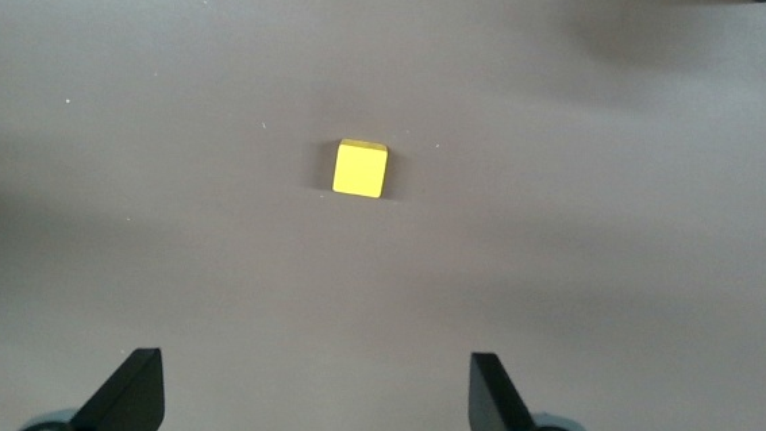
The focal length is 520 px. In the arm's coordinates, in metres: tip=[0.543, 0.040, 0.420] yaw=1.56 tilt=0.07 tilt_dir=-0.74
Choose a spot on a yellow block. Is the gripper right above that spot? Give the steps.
Yellow block: at (360, 169)
Where the gripper would land: (358, 173)
Gap right in the image ≈ 0.002 m
Gap up in the image ≈ 0.004 m
Image right, in the arm's axes = (cos(yaw), sin(yaw)) = (cos(1.56), sin(1.56)) = (0.011, 1.000)
Image up, in the arm's axes = (-sin(yaw), cos(yaw)) = (-1.000, 0.011)
Move = gap right × image right + gap up × image up = 0.002 × (0.011, 1.000) + 0.004 × (-1.000, 0.011) = (-0.004, 0.002) m
Goal = tip + move = (0.543, 0.040) + (-0.004, 0.002) = (0.539, 0.042) m
Distance to move = √((-0.004)² + 0.002²) = 0.004 m
Lined up (within 0.02 m)? 0.004 < 0.02, so yes
